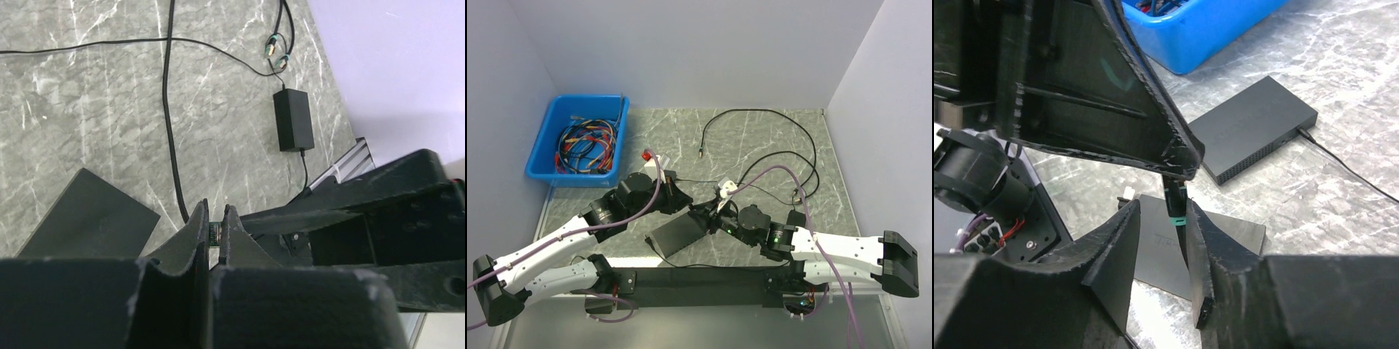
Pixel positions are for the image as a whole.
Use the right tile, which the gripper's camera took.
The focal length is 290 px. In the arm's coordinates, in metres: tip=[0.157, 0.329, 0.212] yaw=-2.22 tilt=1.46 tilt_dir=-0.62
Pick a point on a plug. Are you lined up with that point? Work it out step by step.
Plug: at (1174, 202)
Where the gripper would land if lowered straight down: (1220, 288)
Offset right in the picture ≈ 0.009 m, ignoring height (the point only appears left of the landing spot because of the viewpoint)
Offset up in the picture ≈ 0.000 m
Picture right, in the arm's axes = (cos(yaw), sin(yaw)) = (cos(-2.22), sin(-2.22)) = (-0.605, -0.797)
Picture up, in the arm's axes = (-sin(yaw), cos(yaw)) = (0.797, -0.605)
Move = offset right × picture right + offset up × picture up = 0.009 × (-0.605, -0.797) + 0.000 × (0.797, -0.605) = (-0.005, -0.007) m
Goal = tip + move = (0.157, 0.329) + (-0.005, -0.007) = (0.152, 0.322) m
Distance to move = √((-0.005)² + (-0.007)²) = 0.009 m
Lined up (within 0.02 m)? 0.009 < 0.02, so yes
